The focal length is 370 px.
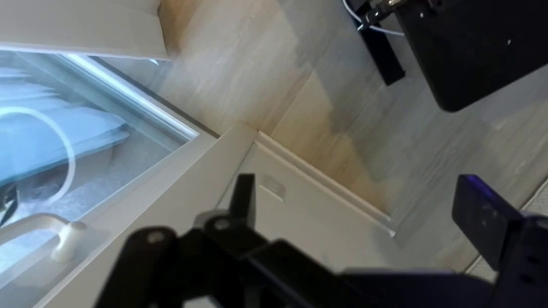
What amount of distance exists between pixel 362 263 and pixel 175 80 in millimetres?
894

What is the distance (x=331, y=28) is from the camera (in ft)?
4.14

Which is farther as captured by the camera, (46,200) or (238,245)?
(46,200)

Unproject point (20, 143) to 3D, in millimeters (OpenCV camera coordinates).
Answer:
(-785, -34, 1171)

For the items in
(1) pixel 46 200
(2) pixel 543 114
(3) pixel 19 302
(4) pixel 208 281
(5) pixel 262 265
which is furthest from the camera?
(2) pixel 543 114

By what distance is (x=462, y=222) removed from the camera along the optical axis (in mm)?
151

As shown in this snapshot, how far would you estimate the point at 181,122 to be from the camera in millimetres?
1248

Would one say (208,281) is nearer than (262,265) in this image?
No

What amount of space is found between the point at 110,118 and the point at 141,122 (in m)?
0.12

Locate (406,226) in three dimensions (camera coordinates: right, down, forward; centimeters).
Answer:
(50.8, 27.6, 140.4)

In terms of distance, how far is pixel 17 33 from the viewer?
0.61 meters

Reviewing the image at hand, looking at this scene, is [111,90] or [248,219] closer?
[248,219]

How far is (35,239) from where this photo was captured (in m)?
0.47

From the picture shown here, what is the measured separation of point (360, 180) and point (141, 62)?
2.958 feet

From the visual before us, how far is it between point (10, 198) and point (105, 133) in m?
0.34

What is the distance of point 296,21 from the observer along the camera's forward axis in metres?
1.26

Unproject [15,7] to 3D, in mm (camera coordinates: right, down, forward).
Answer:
(-426, -242, 620)

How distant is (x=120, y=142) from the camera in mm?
1353

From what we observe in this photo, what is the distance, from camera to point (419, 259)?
1.43 m

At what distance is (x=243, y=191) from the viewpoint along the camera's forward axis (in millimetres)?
139

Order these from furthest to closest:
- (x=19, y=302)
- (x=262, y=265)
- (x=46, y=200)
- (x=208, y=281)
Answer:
(x=46, y=200) → (x=19, y=302) → (x=208, y=281) → (x=262, y=265)

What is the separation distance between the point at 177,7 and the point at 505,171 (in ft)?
4.32

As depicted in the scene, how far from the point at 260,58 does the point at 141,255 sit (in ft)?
4.11
